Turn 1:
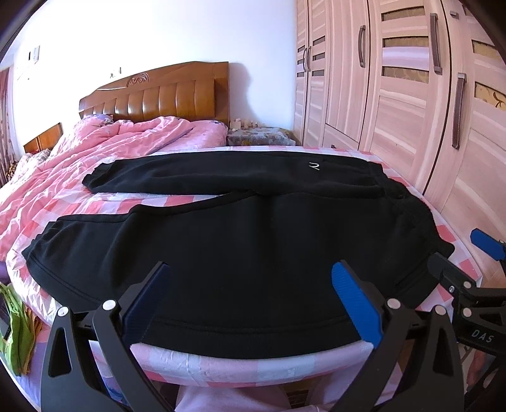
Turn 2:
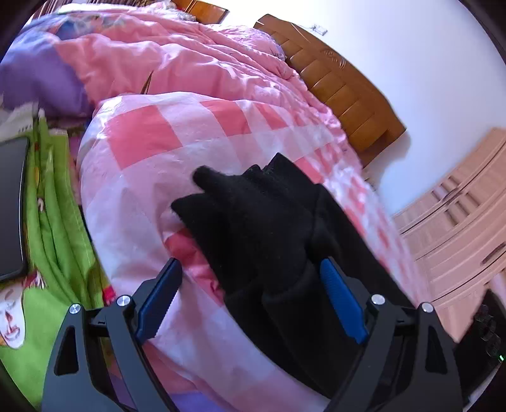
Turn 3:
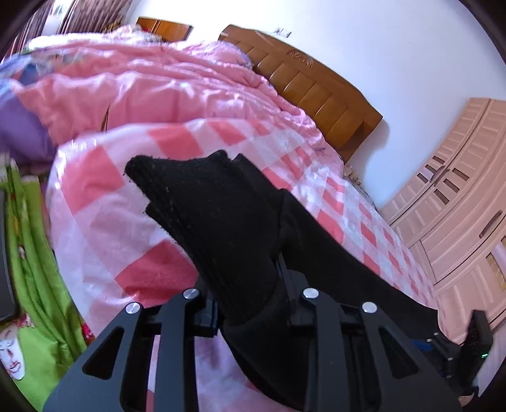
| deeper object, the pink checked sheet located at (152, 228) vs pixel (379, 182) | Pixel (379, 182). |
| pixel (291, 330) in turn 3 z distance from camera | 0.068 meters. |
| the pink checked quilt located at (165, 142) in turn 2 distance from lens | 0.140 meters. |
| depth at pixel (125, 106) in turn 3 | 0.260 meters. |
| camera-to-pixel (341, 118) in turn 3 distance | 1.400 meters. |
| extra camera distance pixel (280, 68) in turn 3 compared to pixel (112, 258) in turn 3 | 1.301 meters. |
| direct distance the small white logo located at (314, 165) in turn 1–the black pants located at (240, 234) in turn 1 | 0.286 meters. |
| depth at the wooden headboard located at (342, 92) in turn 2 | 1.326 meters. |
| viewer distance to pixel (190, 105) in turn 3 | 0.375 meters. |
